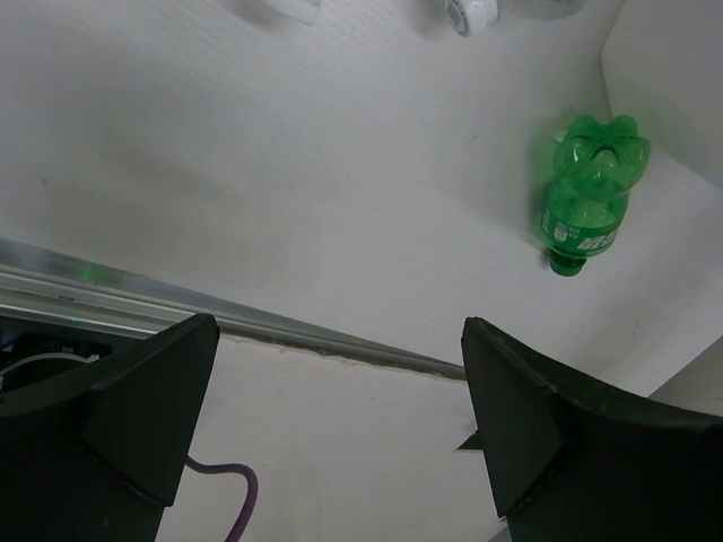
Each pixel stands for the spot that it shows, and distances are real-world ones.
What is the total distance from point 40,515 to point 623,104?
39.5cm

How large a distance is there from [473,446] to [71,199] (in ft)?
1.964

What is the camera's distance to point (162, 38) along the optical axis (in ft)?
0.757

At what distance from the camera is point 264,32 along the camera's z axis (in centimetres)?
24.4

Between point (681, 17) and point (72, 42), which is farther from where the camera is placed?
point (681, 17)

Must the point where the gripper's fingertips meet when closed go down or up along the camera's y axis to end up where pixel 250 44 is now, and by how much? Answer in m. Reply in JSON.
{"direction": "up", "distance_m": 0.145}

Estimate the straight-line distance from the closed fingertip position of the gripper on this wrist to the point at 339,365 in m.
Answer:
0.295

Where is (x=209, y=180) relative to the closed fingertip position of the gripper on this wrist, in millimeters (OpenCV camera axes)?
(-87, -78, 136)

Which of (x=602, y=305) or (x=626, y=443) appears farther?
(x=602, y=305)

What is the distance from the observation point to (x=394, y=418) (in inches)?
20.86

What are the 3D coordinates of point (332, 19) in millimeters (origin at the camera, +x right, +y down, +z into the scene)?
(-12, -146, 251)

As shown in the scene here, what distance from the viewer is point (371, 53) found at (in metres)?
0.269

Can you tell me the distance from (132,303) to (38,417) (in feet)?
0.936

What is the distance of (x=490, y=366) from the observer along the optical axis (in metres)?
0.120

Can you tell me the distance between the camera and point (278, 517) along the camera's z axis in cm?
59.6

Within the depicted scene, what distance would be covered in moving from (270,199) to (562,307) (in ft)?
1.203

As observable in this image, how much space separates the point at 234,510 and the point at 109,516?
0.531 m

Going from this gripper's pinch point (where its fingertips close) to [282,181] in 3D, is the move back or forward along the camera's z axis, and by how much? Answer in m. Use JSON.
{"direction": "forward", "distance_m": 0.153}

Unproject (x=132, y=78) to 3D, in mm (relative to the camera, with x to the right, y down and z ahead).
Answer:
(-119, -107, 238)

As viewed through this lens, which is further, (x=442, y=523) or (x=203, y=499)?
(x=442, y=523)

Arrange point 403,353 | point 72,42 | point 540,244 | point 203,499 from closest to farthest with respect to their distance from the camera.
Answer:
1. point 72,42
2. point 540,244
3. point 403,353
4. point 203,499

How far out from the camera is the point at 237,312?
36.1cm

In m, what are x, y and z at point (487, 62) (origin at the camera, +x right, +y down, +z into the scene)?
(0.090, -0.143, 0.296)

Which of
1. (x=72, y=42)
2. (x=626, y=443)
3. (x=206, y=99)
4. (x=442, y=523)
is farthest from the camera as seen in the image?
(x=442, y=523)

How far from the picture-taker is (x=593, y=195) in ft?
1.074

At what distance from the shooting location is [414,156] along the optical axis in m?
0.322

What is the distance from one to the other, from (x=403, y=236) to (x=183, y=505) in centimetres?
40.1
